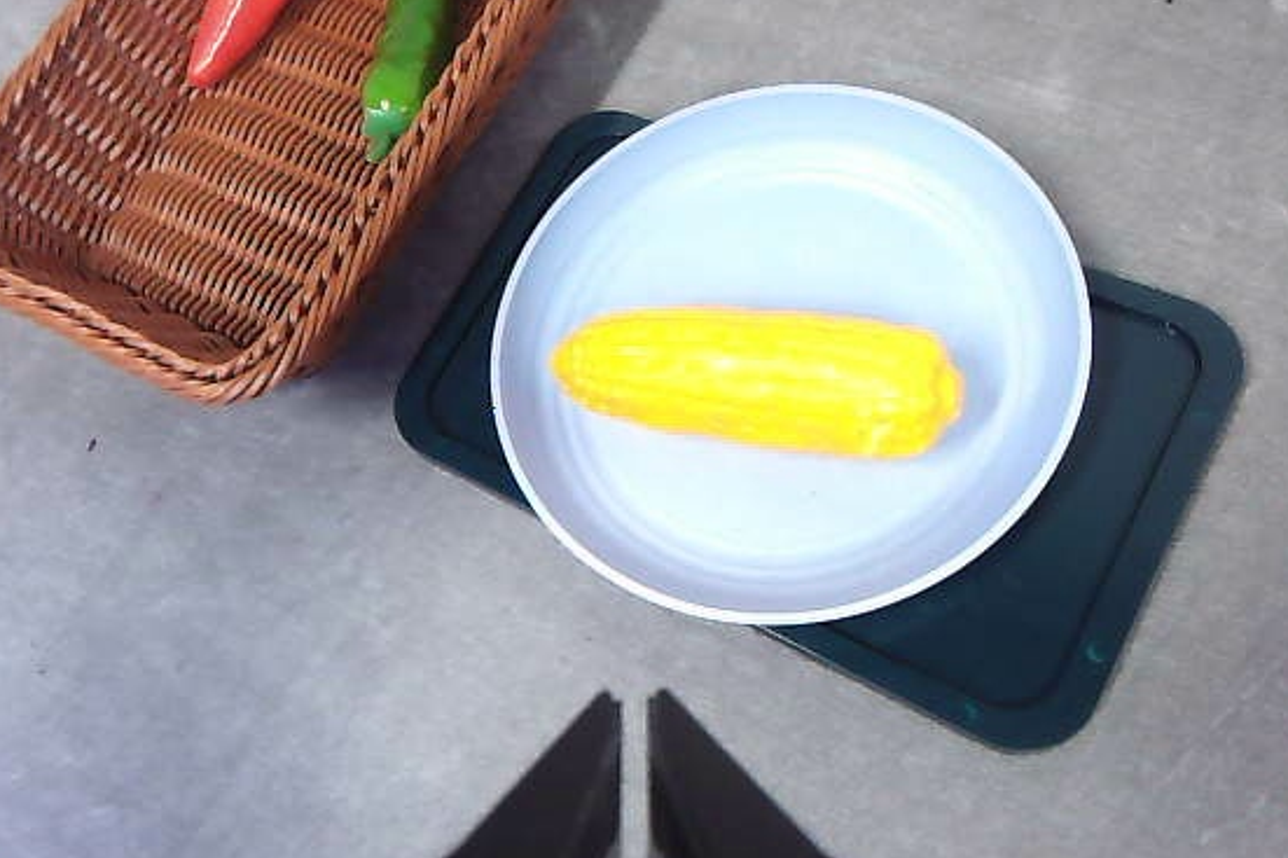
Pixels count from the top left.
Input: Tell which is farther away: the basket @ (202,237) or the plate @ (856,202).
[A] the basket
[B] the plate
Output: A
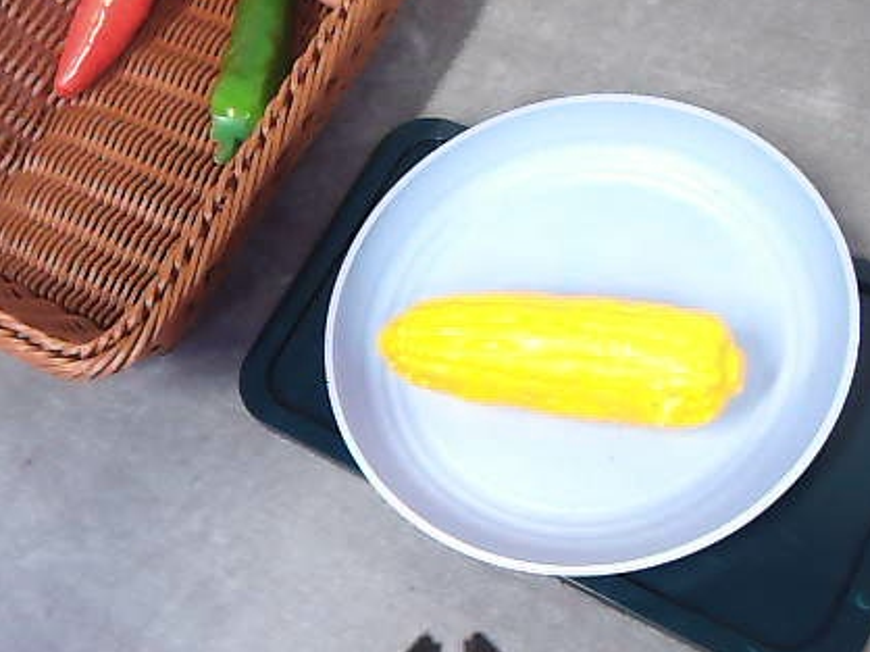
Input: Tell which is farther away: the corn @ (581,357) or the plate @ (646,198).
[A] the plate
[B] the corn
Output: A
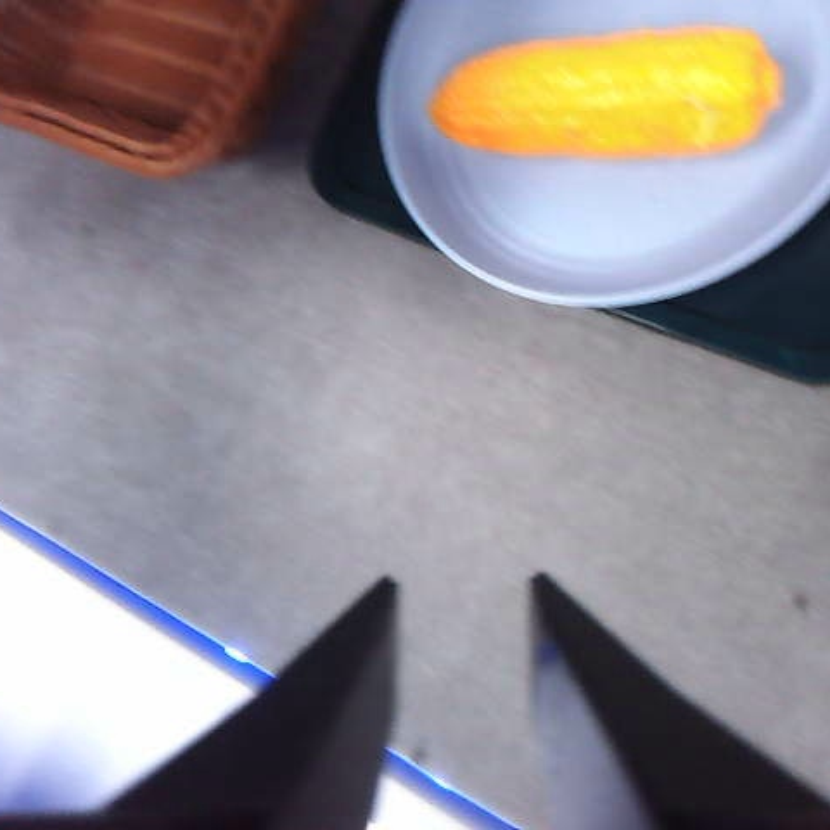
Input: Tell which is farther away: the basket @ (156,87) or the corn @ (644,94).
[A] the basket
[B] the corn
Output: A
